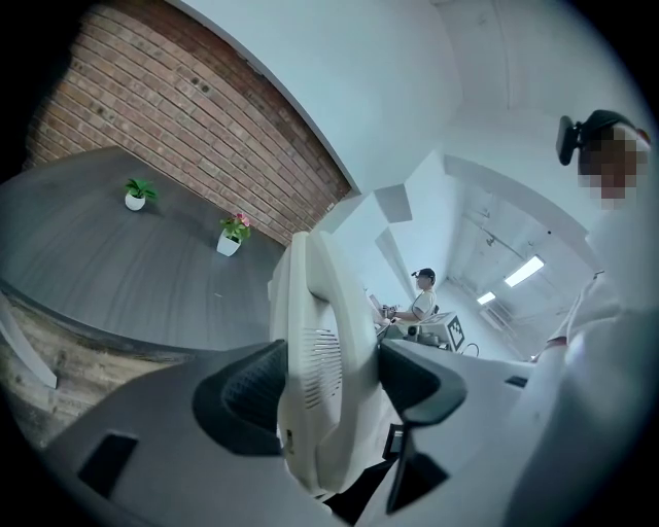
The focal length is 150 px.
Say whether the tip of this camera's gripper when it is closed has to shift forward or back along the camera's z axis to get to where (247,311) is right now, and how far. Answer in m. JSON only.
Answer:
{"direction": "forward", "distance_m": 0.284}

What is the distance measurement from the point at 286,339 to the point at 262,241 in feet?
2.889

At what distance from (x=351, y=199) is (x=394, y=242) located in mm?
777

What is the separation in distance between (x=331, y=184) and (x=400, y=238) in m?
0.956

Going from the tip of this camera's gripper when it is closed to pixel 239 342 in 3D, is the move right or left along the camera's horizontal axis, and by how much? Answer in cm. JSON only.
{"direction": "left", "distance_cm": 21.4}

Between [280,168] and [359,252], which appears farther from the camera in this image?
[359,252]

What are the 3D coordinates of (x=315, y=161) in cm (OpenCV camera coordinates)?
(-9.1, -64.5, 86.8)

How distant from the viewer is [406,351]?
6.9cm

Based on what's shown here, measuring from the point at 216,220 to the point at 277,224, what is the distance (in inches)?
16.99

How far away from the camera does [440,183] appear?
3.503 feet

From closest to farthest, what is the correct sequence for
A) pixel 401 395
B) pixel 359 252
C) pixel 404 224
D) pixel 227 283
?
pixel 401 395
pixel 227 283
pixel 359 252
pixel 404 224

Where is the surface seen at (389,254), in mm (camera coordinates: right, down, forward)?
(790, -118, 1982)

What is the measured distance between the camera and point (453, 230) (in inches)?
95.17

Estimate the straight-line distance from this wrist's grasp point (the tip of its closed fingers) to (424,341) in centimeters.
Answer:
22.0

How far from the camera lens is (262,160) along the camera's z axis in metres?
0.721

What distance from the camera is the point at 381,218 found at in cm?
120.0

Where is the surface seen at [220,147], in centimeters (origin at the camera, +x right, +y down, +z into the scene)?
(-54.7, -58.2, 57.3)

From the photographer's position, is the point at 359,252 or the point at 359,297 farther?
the point at 359,252

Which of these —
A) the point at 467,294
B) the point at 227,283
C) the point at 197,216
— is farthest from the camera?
the point at 467,294

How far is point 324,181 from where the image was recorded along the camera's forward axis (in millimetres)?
988

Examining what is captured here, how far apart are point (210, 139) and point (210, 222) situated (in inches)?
17.28

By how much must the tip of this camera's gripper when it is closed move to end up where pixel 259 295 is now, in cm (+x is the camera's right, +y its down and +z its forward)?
(-24.2, 5.5, 37.8)

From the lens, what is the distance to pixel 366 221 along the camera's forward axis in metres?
1.137

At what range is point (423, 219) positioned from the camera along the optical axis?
159.0 centimetres

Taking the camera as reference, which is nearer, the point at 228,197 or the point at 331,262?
the point at 331,262

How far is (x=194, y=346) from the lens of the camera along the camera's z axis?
0.697 feet

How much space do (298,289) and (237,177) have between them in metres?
0.919
